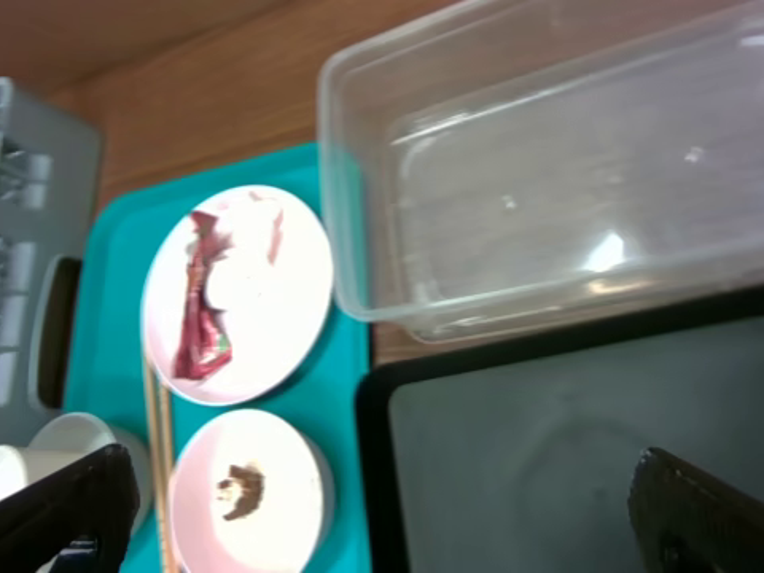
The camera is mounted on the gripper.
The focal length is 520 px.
Question: Is the gripper's horizontal pixel coordinate larger or smaller than the thin wooden stick at (159, 430)'s, when x is measured from the left edge of the camera image?
Answer: larger

Question: If the gripper moved a little to the right in this view, would it get closer to the thin wooden stick at (159, 430)?
Answer: no

